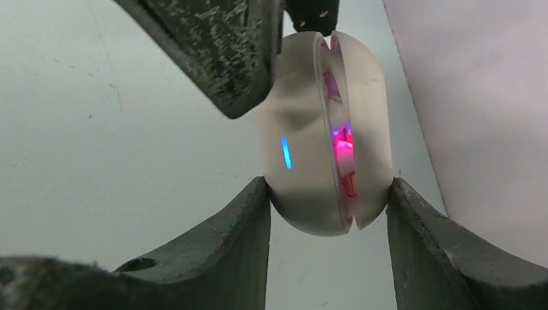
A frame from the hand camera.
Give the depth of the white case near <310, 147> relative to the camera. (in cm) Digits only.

12.3

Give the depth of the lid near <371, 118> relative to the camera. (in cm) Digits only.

12.0

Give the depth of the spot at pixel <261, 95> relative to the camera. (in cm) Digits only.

9.1

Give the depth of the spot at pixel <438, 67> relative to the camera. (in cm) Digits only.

55.0

